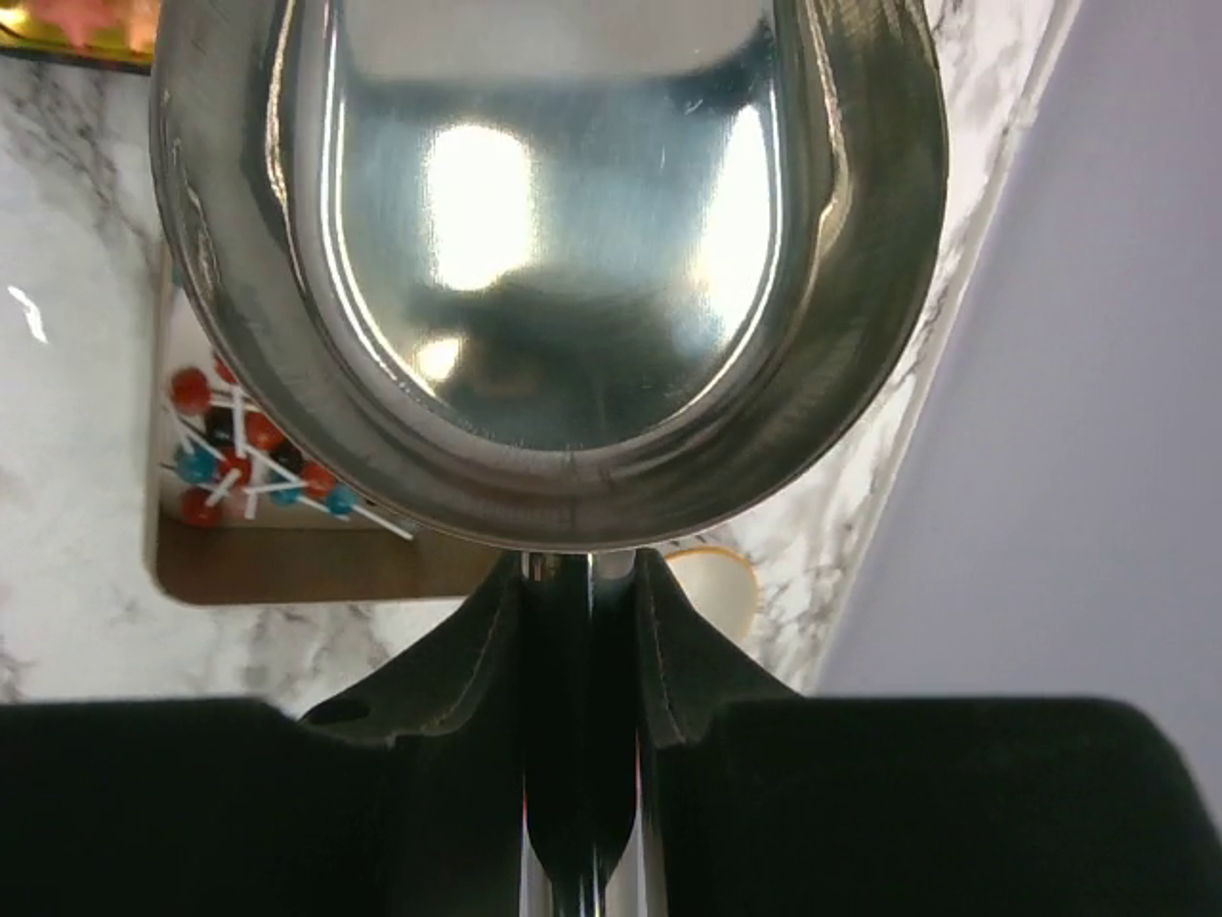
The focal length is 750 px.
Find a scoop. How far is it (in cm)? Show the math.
Pixel: (566, 268)
Edge pixels: (201, 317), (915, 317)
Span in the image = 915 - 201 = 714 px
True span ≈ 9.8 cm
Distance = focal length × true span / span in the image = 750 × 9.8 / 714 = 10.3 cm
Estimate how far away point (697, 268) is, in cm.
10.8
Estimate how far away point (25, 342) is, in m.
0.266
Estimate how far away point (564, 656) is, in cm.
9.1
